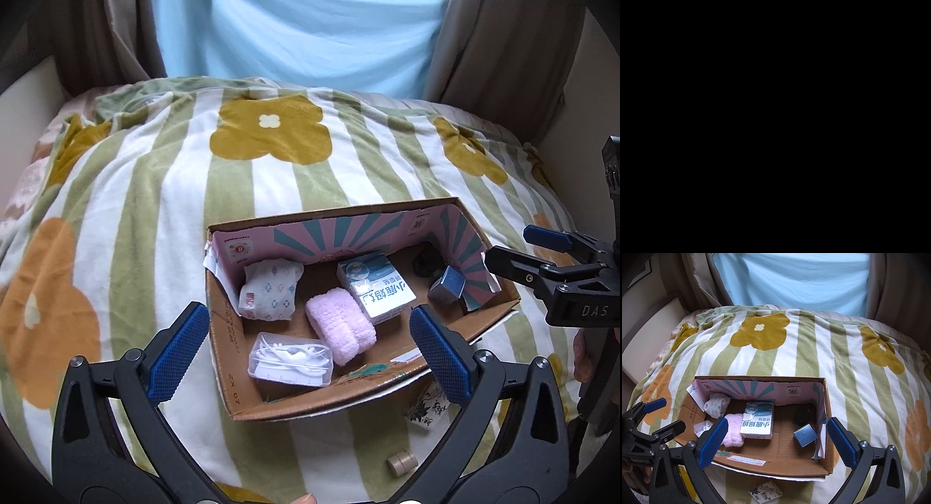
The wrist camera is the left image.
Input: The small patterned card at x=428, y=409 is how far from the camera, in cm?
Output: It's 20.2 cm away.
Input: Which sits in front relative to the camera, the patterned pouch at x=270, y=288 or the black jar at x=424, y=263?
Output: The patterned pouch.
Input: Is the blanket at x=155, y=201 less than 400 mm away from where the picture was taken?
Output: yes
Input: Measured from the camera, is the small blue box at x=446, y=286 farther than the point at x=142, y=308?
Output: yes
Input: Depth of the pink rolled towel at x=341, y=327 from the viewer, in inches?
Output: Somewhere near 9.1 in.
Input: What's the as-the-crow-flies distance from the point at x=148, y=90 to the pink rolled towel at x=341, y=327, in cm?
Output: Looks like 67.6 cm.
